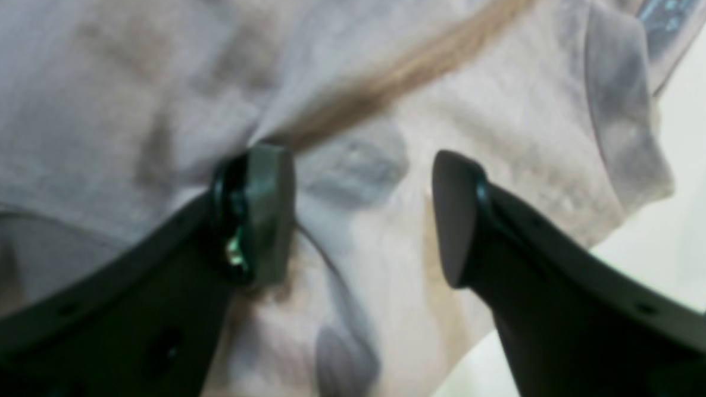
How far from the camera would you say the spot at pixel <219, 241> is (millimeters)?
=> Looks like 83 mm.
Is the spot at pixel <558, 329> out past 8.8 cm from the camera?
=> no
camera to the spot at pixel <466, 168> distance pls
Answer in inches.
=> It's about 3.3 in away.
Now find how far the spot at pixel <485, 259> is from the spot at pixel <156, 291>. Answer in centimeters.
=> Straight line: 7.5 cm.
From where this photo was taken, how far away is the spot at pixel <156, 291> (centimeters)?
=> It's about 6.5 cm away.
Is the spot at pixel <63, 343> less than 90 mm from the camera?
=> yes
